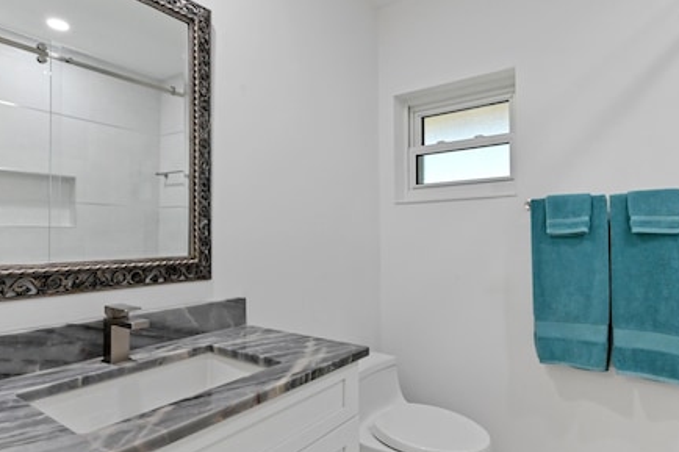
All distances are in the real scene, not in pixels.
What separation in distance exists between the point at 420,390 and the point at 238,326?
1.05 metres

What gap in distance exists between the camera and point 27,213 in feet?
3.60

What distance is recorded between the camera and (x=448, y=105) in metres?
2.12

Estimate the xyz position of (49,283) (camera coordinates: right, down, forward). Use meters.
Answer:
(-0.70, 0.14, 1.10)

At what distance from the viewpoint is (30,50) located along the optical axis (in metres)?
1.11

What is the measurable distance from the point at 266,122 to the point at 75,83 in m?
0.61

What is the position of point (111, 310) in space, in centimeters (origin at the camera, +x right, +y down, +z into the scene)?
(-56, 21, 111)

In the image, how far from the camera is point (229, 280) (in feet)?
4.85

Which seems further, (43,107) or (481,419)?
(481,419)

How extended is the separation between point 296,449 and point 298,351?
0.84 ft

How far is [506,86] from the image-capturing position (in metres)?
1.88

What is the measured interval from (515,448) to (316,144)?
1593 millimetres

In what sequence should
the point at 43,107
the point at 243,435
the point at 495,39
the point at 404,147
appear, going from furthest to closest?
the point at 404,147
the point at 495,39
the point at 43,107
the point at 243,435

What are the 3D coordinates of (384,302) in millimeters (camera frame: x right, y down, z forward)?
(255, 410, 2169)

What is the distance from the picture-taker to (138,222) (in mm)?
1289

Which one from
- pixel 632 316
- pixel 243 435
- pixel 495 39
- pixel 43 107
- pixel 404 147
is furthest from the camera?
pixel 404 147

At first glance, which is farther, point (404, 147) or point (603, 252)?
point (404, 147)

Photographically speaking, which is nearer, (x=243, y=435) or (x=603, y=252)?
(x=243, y=435)

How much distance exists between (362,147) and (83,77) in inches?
47.4

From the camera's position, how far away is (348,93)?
2.02m

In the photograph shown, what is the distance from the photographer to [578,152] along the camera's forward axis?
1558 mm

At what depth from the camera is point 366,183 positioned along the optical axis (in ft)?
6.94

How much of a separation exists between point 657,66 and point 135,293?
6.33 feet
